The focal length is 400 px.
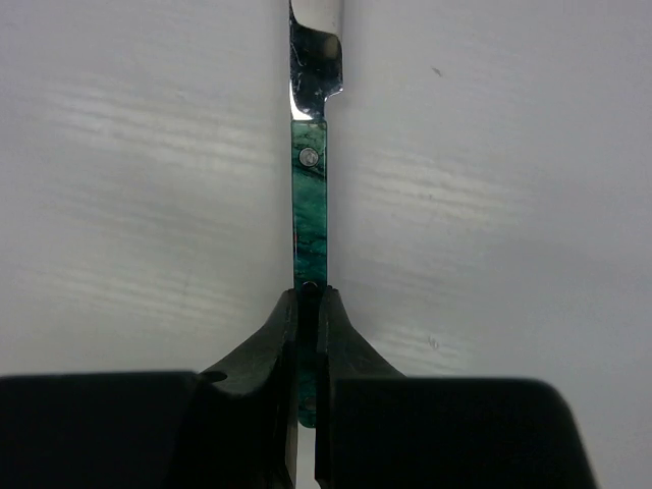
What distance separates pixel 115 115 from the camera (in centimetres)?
14.4

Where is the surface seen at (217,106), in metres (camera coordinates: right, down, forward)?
(-0.040, -0.051, 0.145)

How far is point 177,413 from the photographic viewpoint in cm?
3.2

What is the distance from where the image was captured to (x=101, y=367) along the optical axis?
161 millimetres

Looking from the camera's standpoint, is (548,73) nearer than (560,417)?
No

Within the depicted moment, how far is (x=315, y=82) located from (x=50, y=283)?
125 millimetres

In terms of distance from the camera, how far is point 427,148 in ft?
0.498

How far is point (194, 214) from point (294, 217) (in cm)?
4.1

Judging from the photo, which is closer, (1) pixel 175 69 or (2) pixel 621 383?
(1) pixel 175 69

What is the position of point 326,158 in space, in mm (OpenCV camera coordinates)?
(-1, -30, 136)

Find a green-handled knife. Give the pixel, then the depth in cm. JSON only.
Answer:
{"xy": [308, 204], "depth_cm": 13.8}

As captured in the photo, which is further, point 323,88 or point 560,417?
point 323,88

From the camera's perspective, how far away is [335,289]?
0.473 ft

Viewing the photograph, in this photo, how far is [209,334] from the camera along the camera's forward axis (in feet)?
0.527

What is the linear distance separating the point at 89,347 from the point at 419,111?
0.519ft

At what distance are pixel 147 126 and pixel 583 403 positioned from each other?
212 mm

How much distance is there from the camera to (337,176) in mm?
152

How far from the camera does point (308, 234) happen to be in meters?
0.140
